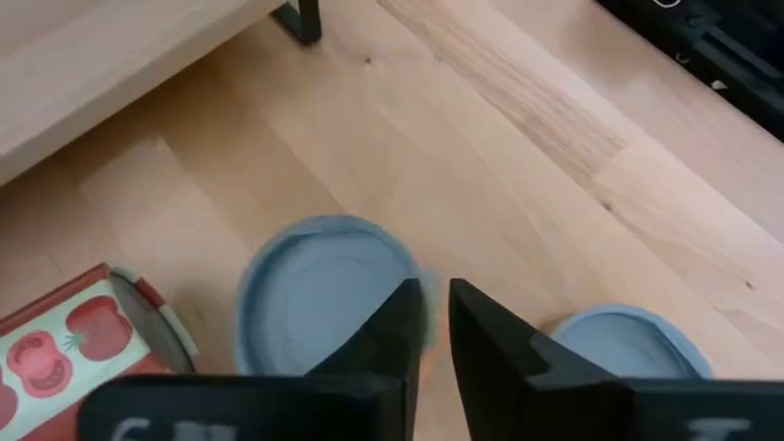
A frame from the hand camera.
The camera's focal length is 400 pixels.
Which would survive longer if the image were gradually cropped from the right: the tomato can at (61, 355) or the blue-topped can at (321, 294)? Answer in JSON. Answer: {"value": "the tomato can"}
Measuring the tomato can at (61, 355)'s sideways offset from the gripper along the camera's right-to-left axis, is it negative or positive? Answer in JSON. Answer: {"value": "positive"}
